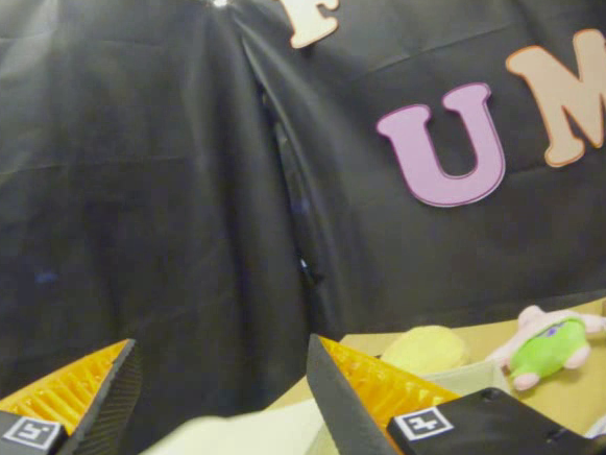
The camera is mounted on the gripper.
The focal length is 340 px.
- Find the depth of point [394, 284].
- approximately 98.3 centimeters
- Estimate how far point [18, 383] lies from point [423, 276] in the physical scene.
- approximately 101.4 centimeters
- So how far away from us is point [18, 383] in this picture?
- approximately 39.6 centimeters
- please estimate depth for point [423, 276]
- approximately 93.4 centimeters
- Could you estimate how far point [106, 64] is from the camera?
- approximately 67.5 centimeters
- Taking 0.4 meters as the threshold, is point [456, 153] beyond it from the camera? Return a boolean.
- true
